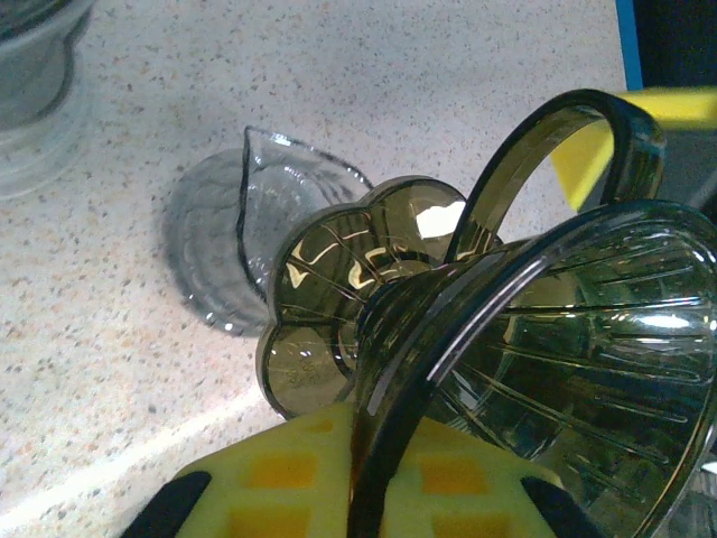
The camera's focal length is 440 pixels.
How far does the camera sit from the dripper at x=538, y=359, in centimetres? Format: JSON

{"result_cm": 13.4}

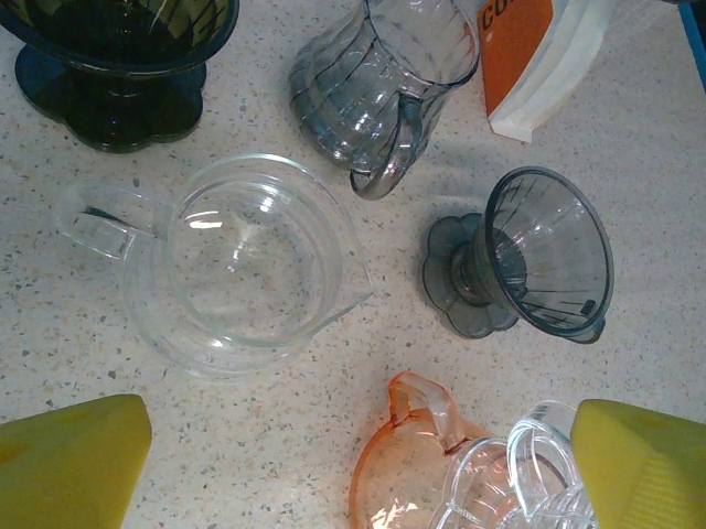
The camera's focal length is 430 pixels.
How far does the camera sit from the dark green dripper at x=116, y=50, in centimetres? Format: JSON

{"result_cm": 24.1}

